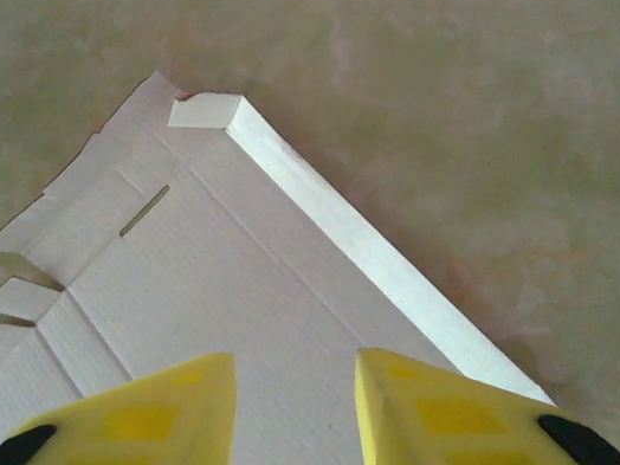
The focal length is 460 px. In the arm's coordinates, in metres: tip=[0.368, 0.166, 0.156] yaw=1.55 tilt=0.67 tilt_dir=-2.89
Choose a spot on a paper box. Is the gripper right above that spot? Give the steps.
Paper box: at (201, 297)
Where the gripper would land: (355, 320)
Offset right in the image ≈ -0.080 m
Offset up in the image ≈ 0.012 m
Image right, in the arm's axes = (cos(yaw), sin(yaw)) = (cos(1.55), sin(1.55)) = (0.021, 1.000)
Image up, in the arm's axes = (-sin(yaw), cos(yaw)) = (-1.000, 0.021)
Move = offset right × image right + offset up × image up = -0.080 × (0.021, 1.000) + 0.012 × (-1.000, 0.021) = (-0.014, -0.080) m
Goal = tip + move = (0.368, 0.166) + (-0.014, -0.080) = (0.354, 0.086) m
Length of the move = √((-0.014)² + (-0.080)²) = 0.081 m
Lined up (within 0.02 m)? 0.081 ≥ 0.02, so no
